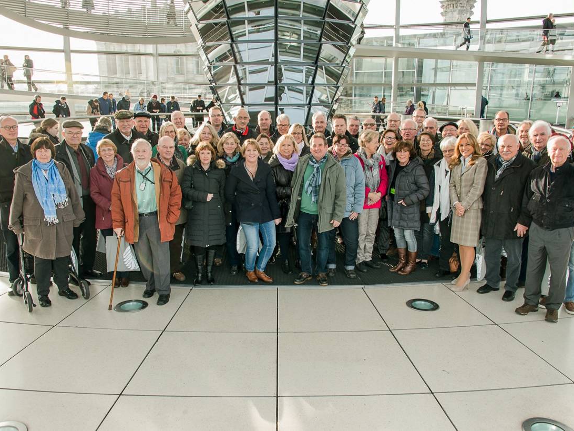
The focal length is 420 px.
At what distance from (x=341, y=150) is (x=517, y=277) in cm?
258

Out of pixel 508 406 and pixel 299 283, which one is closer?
pixel 508 406

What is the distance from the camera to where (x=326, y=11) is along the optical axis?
370 inches

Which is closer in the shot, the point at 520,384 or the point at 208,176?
the point at 520,384

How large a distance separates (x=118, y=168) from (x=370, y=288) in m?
3.39

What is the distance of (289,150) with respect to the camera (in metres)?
5.40

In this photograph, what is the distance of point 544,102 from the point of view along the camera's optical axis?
2348 cm

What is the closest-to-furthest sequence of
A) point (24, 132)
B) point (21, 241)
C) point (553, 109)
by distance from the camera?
point (21, 241) → point (24, 132) → point (553, 109)

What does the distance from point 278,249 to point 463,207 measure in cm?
280

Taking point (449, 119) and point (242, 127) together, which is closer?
point (242, 127)

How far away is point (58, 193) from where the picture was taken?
4531mm

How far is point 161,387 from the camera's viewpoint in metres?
3.20

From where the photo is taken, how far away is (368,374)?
11.0 ft

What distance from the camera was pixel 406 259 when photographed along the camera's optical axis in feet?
19.1

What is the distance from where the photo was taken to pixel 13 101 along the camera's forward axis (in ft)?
66.2

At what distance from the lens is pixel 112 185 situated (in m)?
4.93

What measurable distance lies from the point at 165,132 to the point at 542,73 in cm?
2447

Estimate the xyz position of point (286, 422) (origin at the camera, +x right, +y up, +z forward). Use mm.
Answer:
(-1, -1372, 2811)

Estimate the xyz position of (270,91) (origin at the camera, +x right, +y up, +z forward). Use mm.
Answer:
(-390, 2926, 10055)

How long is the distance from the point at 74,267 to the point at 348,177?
349 centimetres

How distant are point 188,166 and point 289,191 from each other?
1.28 metres

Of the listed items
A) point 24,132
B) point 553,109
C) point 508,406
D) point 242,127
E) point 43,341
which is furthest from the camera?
point 553,109

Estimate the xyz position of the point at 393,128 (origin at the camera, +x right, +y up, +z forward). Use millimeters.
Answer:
(1738, 1408, 6857)
